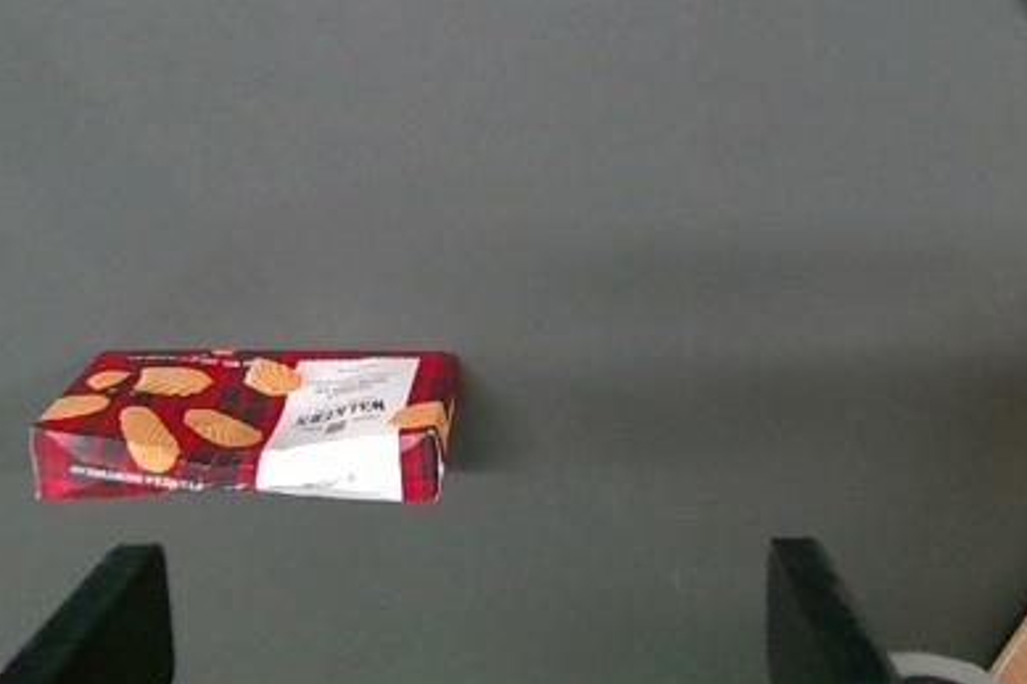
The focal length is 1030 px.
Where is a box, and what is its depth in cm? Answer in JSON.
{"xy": [291, 421], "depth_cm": 55.7}
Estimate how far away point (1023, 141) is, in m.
0.587
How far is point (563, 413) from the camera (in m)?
0.631
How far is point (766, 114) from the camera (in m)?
0.585
